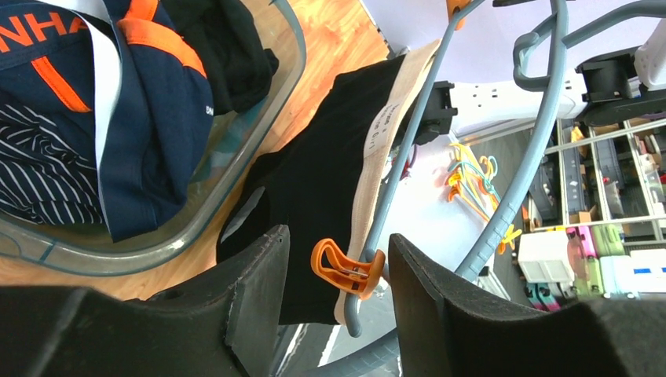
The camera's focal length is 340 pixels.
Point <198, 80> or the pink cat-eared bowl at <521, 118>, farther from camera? I can't find the pink cat-eared bowl in this picture.
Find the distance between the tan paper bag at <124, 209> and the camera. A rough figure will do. I can't answer that: there isn't a tan paper bag in the photo.
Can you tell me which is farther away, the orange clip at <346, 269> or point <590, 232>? Point <590, 232>.
